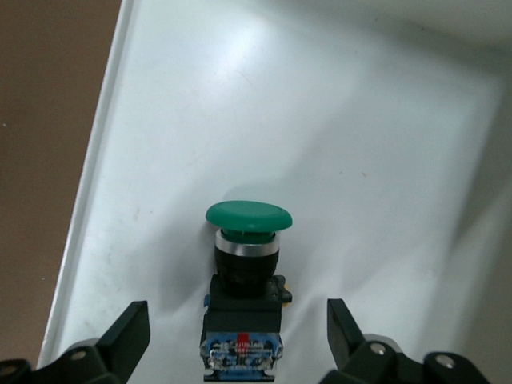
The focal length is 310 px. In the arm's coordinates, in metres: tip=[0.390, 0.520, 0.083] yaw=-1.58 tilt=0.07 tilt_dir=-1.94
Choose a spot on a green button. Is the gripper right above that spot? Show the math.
Green button: pixel (248, 222)
Where the gripper would land: (237, 305)
Error right in the image ≈ 0.007 m
Error up in the image ≈ 0.046 m
Image right, in the arm's axes = (cos(yaw), sin(yaw)) = (cos(-1.58), sin(-1.58)) = (-0.009, -1.000)
Image up, in the arm's axes = (-sin(yaw), cos(yaw)) = (1.000, -0.009)
Move = error right × image right + error up × image up = 0.007 × (-0.009, -1.000) + 0.046 × (1.000, -0.009) = (0.046, -0.007) m
Target = tip + move = (0.390, 0.520) + (0.046, -0.007) = (0.436, 0.513) m
Length of the move = √(0.046² + (-0.007)²) = 0.047 m
Lined up (within 0.02 m)? 0.047 ≥ 0.02, so no
